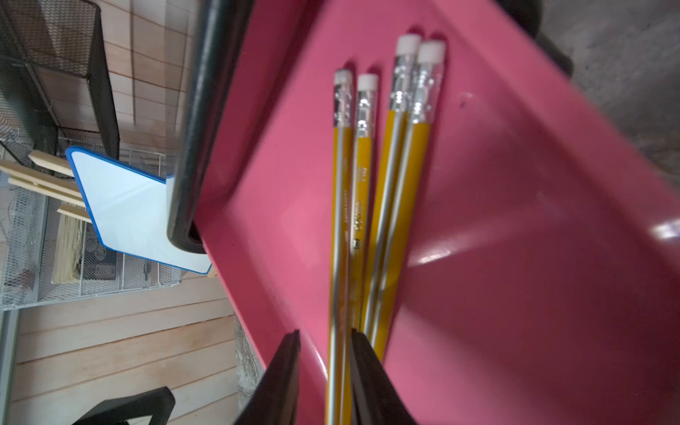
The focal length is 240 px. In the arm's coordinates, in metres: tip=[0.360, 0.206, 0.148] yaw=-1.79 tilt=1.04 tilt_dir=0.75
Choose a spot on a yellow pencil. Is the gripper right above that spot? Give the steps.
Yellow pencil: at (428, 73)
Spot straight below the gripper: (340, 340)
Error right in the image ~ 0.042 m
Error up in the image ~ 0.086 m
Image right, in the arm's axes = (cos(yaw), sin(yaw)) = (cos(-1.79), sin(-1.79)) = (-0.217, -0.976)
Image up, in the arm's axes = (-sin(yaw), cos(yaw)) = (0.976, -0.217)
Move = error right * image right + error up * image up = 0.042 * (-0.217, -0.976) + 0.086 * (0.976, -0.217) = (0.075, -0.060) m
Target = tip + move = (0.360, 0.206) + (0.075, -0.060) = (0.435, 0.146) m
Distance to move = sqrt(0.075**2 + (-0.060)**2) = 0.096 m
Lined up (within 0.02 m)? 0.096 >= 0.02, so no
